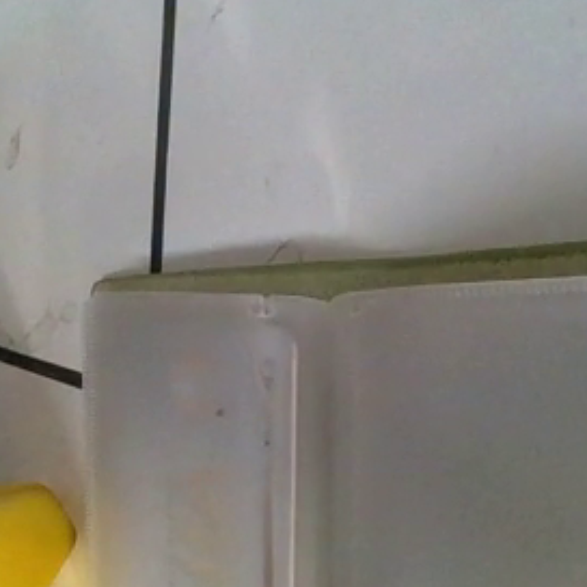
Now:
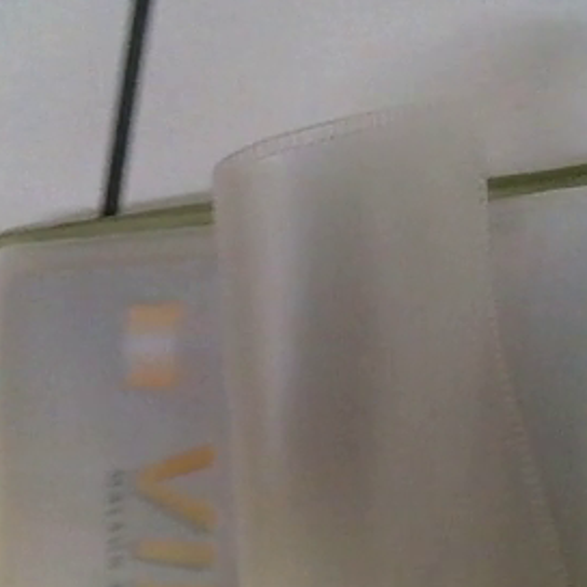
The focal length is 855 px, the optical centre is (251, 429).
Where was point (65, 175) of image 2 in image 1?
[129, 239]
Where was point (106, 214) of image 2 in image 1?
[155, 268]
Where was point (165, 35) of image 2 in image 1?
[178, 129]
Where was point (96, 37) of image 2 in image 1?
[140, 134]
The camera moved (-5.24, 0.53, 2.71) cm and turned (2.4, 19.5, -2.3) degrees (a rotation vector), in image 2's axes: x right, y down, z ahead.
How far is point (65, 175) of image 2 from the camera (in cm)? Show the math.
Match in image 1: (129, 239)
Lens distortion: small
Without the rotation = (129, 239) rotated by (-2.4, -19.5, 2.3) degrees = (-185, 246)
Shift in x = -185 - 65 = -250 px
Pixels from centre = -185 - 251 = -436 px
Depth = (focal length * move right - pixels from centre * move ahead) / shift = (855 * (-5.24) - (-436) * 2.71) / (-250) = (-4480.2 - (-1181.56)) / (-250) = -3298.64 / (-250) = 13.2 cm
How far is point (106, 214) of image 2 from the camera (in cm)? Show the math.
Match in image 1: (155, 268)
Lens distortion: small
Without the rotation = (155, 268) rotated by (-2.4, -19.5, 2.3) degrees = (-155, 280)
Shift in x = -155 - 106 = -261 px
Pixels from centre = -155 - 251 = -406 px
Depth = (focal length * move right - pixels from centre * move ahead) / shift = (855 * (-5.24) - (-406) * 2.71) / (-261) = (-4480.2 - (-1100.26)) / (-261) = -3379.94 / (-261) = 12.9 cm
